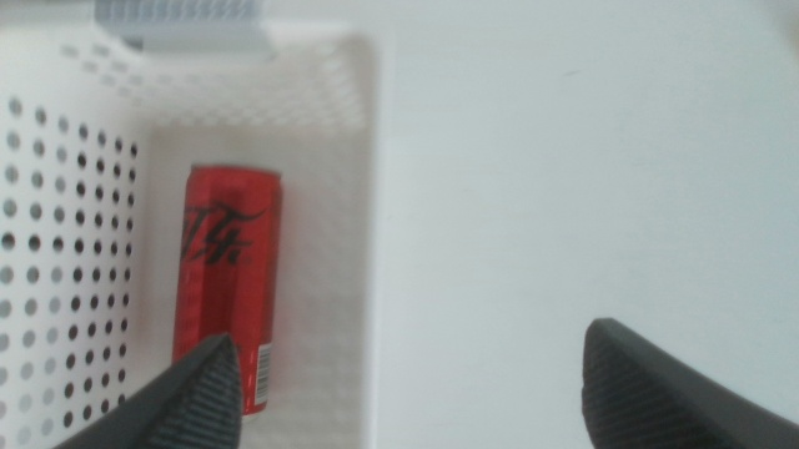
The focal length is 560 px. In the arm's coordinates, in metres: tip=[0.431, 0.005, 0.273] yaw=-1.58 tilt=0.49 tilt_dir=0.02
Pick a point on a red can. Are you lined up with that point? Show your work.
Red can: pixel (234, 195)
Where the gripper would land: (417, 321)
Gap right in the picture ≈ -0.095 m
Gap up in the picture ≈ 0.073 m
Picture right, in the arm's axes = (cos(yaw), sin(yaw)) = (cos(-1.58), sin(-1.58)) = (-0.009, -1.000)
Picture up, in the arm's axes = (-sin(yaw), cos(yaw)) = (1.000, -0.009)
Move = gap right × picture right + gap up × picture up = -0.095 × (-0.009, -1.000) + 0.073 × (1.000, -0.009) = (0.074, 0.094) m
Goal = tip + move = (0.431, 0.005) + (0.074, 0.094) = (0.505, 0.099) m
Distance to move = √(0.074² + 0.094²) = 0.120 m
Lined up (within 0.02 m)? 0.120 ≥ 0.02, so no
